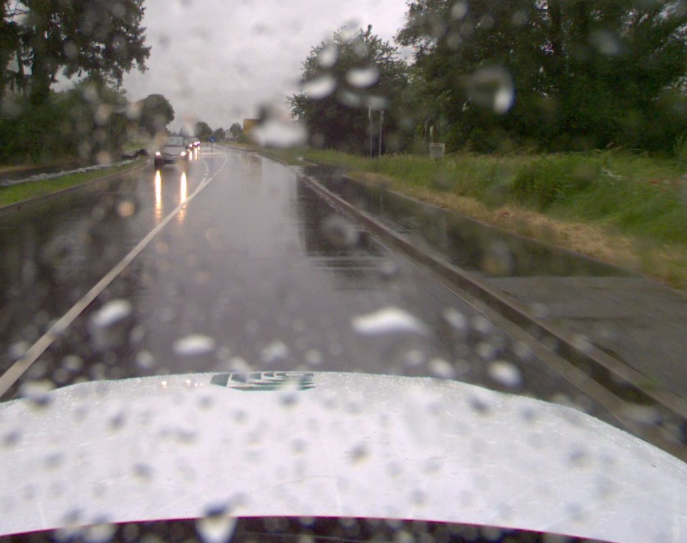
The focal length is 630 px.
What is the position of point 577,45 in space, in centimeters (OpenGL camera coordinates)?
(1197, 1161, -3310)

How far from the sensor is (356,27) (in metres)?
64.6

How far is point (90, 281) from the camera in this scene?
6467 millimetres

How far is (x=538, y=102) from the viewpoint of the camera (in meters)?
35.8

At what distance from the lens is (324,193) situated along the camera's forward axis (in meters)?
17.6

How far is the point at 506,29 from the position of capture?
33798 millimetres

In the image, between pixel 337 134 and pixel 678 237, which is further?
pixel 337 134

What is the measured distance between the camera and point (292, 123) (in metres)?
64.8

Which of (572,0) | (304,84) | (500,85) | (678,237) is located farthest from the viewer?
(304,84)

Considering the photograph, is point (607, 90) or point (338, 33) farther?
point (338, 33)

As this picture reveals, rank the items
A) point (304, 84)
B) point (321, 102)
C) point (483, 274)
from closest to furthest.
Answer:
point (483, 274) → point (321, 102) → point (304, 84)

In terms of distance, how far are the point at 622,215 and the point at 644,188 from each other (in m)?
0.78

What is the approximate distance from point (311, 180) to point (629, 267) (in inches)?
653

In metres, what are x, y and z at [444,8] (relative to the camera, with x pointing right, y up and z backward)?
(5.81, 15.07, -35.69)

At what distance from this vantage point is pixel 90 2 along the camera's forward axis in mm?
21339

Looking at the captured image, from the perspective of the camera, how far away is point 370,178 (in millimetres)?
22981

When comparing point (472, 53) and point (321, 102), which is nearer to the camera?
point (472, 53)

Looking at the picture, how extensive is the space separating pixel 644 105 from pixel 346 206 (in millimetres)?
30731

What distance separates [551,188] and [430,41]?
31.4 metres

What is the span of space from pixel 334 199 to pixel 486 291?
34.2 feet

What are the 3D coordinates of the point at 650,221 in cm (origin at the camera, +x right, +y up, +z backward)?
(388, 72, -884)

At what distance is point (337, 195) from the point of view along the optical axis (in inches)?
652

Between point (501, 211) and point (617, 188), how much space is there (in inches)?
82.7
